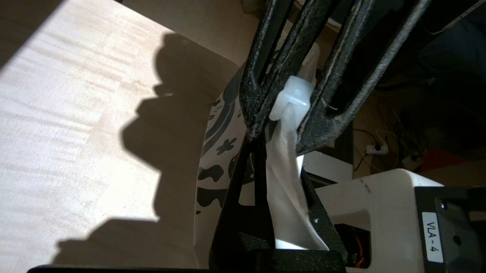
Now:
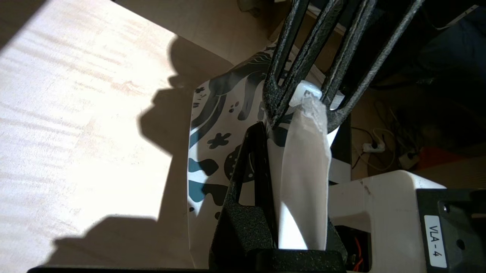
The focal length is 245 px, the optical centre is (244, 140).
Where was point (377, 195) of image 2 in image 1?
[377, 193]
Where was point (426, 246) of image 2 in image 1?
[423, 242]
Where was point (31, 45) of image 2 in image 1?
[46, 46]
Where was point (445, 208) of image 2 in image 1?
[442, 205]
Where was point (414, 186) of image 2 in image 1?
[413, 184]
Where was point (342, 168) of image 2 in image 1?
[345, 168]
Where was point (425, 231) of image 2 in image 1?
[423, 227]
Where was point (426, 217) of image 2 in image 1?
[423, 213]
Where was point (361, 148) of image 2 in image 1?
[364, 150]
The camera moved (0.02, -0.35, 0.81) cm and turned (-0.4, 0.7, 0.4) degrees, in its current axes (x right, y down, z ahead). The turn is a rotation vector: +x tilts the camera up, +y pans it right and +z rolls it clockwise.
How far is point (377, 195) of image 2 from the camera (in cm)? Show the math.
Same point in image 1: (377, 193)
Lens distortion: small
Without the rotation = (377, 193) rotated by (0.4, -0.7, -0.4) degrees = (373, 190)
Shift in y = 190 - 195 = -5 px, too small to triangulate
Depth: about 25.7 cm
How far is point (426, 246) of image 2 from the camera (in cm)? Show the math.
Same point in image 1: (423, 242)
Lens distortion: small
Without the rotation = (423, 242) rotated by (0.4, -0.7, -0.4) degrees = (419, 238)
Shift in y = 238 - 246 = -8 px, too small to triangulate
Depth: about 20.0 cm
